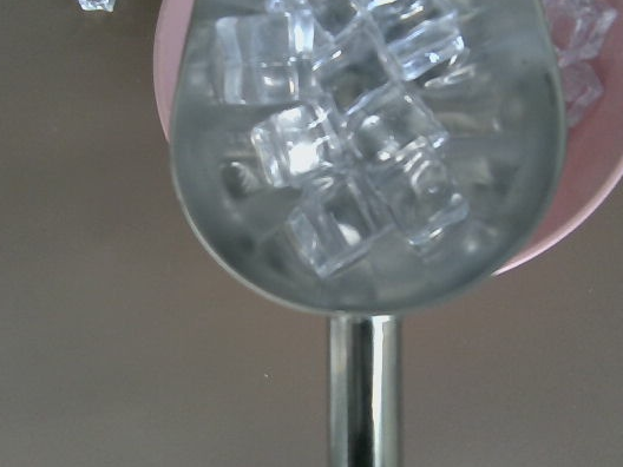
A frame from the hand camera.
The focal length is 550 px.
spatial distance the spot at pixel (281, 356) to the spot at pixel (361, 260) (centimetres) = 17.7
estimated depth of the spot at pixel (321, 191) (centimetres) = 14.4
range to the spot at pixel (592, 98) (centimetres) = 23.4
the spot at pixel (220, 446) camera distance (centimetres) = 29.7
